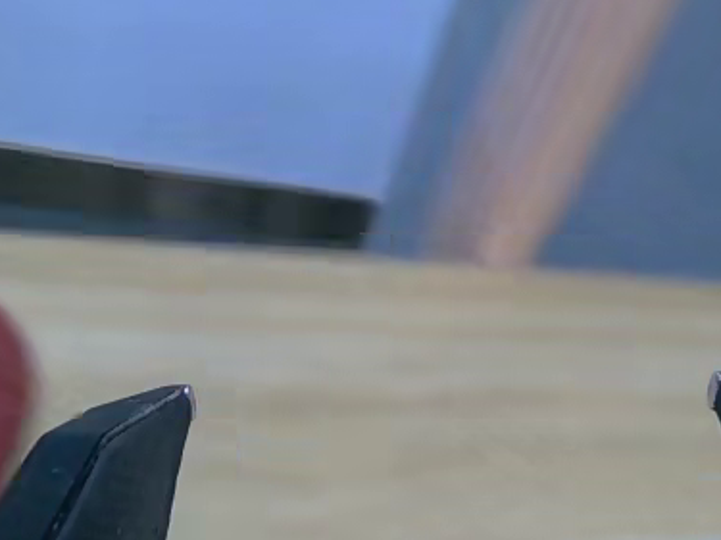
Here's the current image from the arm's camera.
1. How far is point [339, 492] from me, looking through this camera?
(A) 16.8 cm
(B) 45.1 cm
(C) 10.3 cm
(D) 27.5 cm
A
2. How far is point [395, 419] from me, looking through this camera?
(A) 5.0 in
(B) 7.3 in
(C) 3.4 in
B
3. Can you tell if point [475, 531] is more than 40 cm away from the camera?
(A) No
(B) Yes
A
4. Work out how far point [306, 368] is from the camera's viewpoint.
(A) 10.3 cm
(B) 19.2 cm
B
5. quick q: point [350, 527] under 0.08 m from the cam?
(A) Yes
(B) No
B
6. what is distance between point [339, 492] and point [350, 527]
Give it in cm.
0.9 cm.
